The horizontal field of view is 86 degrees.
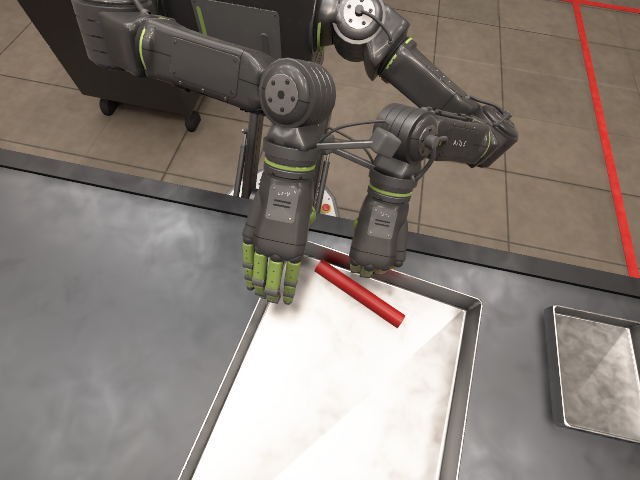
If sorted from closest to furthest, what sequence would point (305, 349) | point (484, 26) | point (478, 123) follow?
point (478, 123) → point (305, 349) → point (484, 26)

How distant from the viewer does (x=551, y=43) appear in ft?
8.094

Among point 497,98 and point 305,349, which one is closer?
point 305,349

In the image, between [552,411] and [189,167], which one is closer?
[552,411]

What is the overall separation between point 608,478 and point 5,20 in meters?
3.622

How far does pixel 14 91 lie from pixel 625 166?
11.757 ft

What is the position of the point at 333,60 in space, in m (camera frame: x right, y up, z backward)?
(0.089, 1.186, -2.284)

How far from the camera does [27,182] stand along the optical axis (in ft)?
2.382

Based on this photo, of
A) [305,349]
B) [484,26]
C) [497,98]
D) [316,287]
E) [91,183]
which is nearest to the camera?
[305,349]

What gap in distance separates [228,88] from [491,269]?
1.904 ft

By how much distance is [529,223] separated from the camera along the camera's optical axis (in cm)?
178.5

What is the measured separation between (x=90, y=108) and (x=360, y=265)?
221.1cm

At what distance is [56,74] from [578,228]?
10.217ft

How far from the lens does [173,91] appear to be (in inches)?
67.53

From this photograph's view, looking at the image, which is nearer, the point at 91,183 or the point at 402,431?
the point at 402,431

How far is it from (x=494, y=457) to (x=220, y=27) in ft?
2.889

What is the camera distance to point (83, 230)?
682mm

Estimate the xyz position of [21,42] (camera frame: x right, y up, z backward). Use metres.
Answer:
(-1.926, 1.274, -2.231)

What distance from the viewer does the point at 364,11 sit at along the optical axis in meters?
0.597

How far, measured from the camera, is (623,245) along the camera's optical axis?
5.717 feet

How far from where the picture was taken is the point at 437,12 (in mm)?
2575

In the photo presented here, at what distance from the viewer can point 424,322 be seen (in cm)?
62.7

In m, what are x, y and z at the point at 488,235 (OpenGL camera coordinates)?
(0.849, 0.023, -1.743)
